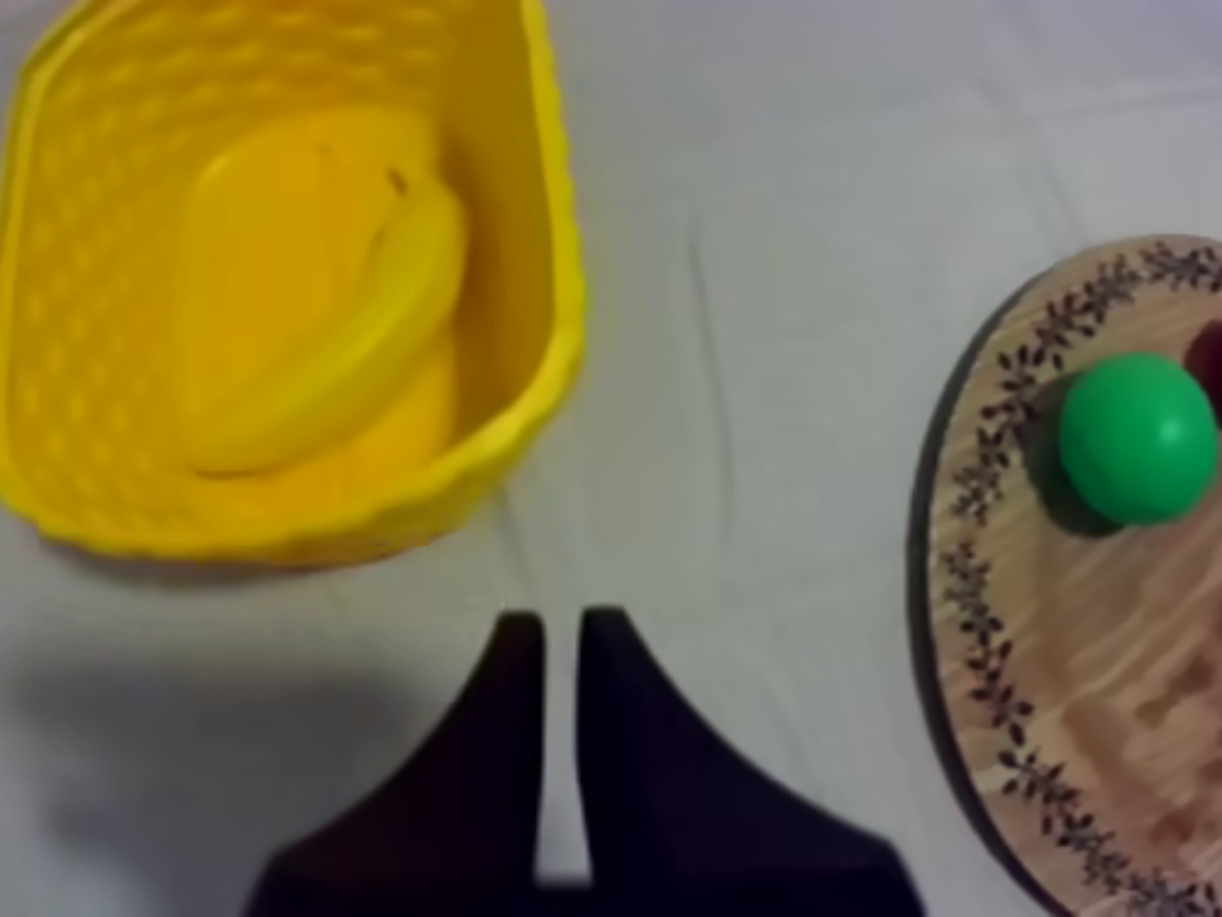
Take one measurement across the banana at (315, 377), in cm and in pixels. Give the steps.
True size ≈ 13.1 cm
Opposite edges: (237, 472), (459, 206)
Size in pixels = sqrt((459 - 237)^2 + (472 - 206)^2) = 346 px
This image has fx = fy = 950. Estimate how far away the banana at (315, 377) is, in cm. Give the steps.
Depth = focal length * true size / size in pixels = 950 * 13.1 / 346 = 36.0 cm
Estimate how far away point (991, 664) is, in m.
0.33
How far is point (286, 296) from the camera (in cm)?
36.6
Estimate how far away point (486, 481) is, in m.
0.27
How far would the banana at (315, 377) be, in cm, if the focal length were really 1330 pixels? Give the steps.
Depth = focal length * true size / size in pixels = 1330 * 13.1 / 346 = 50.4 cm
